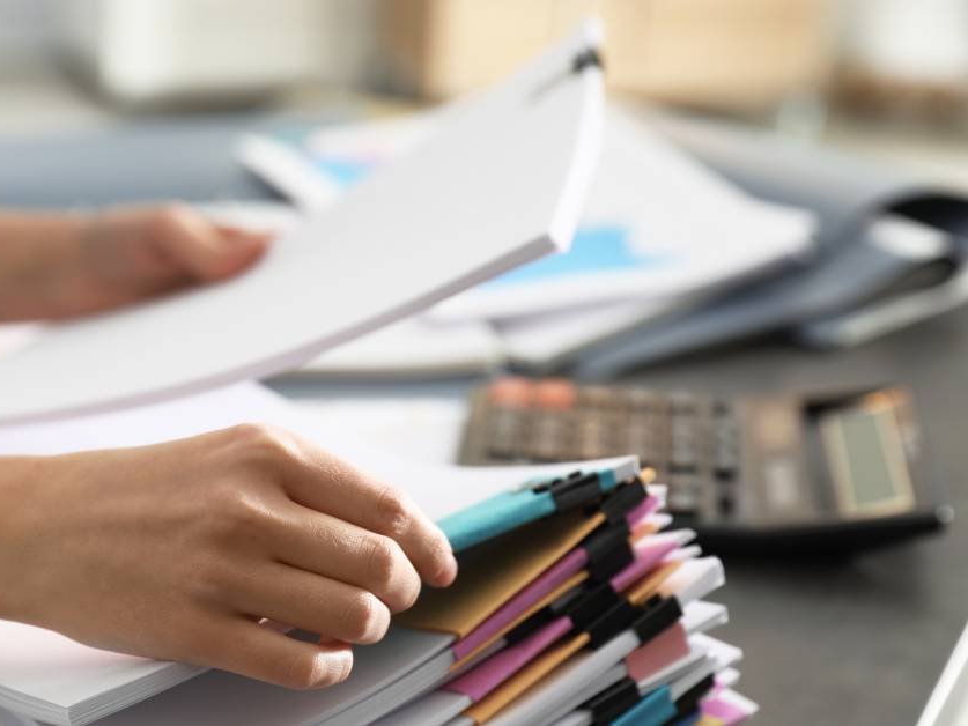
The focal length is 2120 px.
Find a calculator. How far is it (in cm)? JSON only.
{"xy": [733, 460], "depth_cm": 79.6}
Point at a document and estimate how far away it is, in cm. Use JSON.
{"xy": [311, 267], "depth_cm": 74.7}
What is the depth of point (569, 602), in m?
0.62
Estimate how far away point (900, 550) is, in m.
0.77
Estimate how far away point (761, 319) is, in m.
0.97
